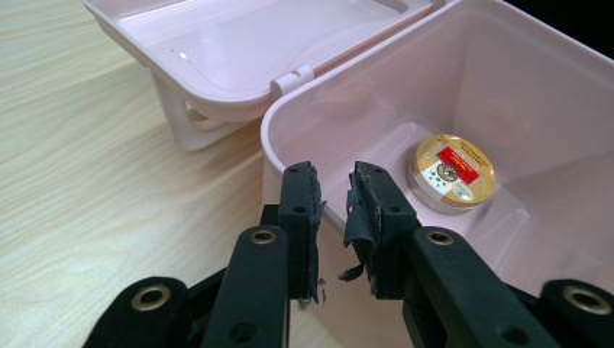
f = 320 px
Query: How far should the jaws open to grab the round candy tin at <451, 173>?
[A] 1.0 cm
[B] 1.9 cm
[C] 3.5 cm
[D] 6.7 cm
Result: [D] 6.7 cm
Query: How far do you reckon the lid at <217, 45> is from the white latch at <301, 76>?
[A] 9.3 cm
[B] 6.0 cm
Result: [A] 9.3 cm
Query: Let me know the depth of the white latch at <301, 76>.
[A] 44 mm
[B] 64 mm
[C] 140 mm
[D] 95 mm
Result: [C] 140 mm
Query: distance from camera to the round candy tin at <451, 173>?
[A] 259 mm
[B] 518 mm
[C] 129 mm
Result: [A] 259 mm
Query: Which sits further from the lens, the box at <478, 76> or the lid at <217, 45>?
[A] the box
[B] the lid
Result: [A] the box
